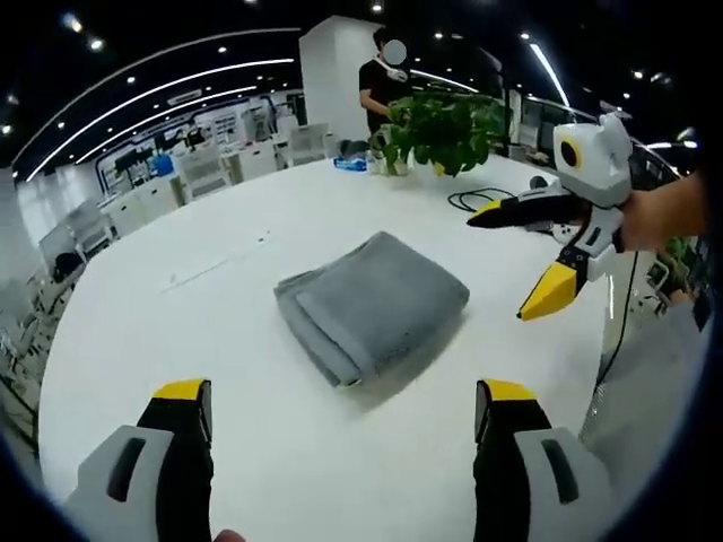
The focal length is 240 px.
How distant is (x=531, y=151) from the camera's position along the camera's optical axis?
4559 millimetres

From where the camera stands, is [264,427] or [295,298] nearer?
[264,427]

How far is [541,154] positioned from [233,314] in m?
7.44

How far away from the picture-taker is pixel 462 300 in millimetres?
260

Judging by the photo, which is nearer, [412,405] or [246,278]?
[412,405]

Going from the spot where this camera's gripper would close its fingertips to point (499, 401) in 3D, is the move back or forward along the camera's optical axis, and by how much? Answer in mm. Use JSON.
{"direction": "back", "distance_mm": 47}

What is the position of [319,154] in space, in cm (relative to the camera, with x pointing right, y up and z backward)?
(-42.0, 142.2, -253.7)

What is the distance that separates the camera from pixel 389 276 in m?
0.29

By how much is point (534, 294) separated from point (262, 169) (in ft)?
8.92

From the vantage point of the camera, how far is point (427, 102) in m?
0.51

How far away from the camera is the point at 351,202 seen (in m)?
0.59

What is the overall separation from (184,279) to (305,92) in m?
3.92

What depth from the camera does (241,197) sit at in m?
0.73

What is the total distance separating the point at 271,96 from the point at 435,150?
19.548 feet

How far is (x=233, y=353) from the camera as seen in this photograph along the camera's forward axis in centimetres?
25.0

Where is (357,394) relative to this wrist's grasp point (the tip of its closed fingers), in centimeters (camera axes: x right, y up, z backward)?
(0.5, -6.4, -8.7)

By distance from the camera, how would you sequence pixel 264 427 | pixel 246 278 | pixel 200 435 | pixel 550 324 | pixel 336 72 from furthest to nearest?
pixel 336 72, pixel 246 278, pixel 550 324, pixel 264 427, pixel 200 435

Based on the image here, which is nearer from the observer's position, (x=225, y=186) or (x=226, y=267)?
(x=226, y=267)

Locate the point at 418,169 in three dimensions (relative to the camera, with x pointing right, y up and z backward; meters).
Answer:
(0.246, 0.409, -0.844)

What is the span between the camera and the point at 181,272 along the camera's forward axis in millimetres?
391

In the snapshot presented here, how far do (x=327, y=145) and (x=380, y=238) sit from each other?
2.65 metres

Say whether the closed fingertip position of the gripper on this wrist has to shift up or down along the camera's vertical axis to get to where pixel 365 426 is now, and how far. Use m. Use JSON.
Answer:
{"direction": "down", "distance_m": 0.084}

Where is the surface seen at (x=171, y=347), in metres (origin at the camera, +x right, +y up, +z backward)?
(-0.255, -0.099, -0.250)

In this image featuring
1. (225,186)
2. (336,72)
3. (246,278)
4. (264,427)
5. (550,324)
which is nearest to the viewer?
(264,427)

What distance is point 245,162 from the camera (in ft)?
7.06

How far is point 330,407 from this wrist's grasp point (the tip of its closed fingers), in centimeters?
10.8

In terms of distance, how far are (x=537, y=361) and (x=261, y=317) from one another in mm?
353
